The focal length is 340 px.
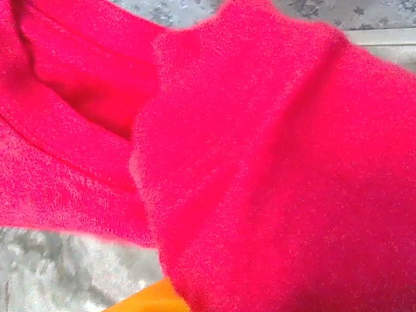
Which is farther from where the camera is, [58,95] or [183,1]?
[183,1]

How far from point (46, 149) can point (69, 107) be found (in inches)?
0.71

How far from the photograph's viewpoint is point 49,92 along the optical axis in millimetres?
133

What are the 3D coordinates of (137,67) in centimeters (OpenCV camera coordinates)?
(-2.9, -3.6, 14.0)

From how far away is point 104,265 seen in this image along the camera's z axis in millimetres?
460

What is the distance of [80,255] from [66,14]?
1.395ft

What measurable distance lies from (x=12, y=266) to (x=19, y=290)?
0.158 ft

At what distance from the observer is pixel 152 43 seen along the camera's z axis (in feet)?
0.466

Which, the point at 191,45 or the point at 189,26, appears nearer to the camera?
the point at 191,45

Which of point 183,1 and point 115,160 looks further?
point 183,1

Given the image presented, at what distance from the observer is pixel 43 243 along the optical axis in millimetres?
537

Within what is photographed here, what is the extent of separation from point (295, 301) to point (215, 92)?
84mm

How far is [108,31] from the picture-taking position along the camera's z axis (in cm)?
13.7

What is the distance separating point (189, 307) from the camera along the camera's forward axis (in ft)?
0.232

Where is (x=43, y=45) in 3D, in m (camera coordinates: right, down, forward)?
(-0.063, -0.042, 0.131)

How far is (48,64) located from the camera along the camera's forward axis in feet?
0.434

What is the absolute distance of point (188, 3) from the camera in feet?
1.548
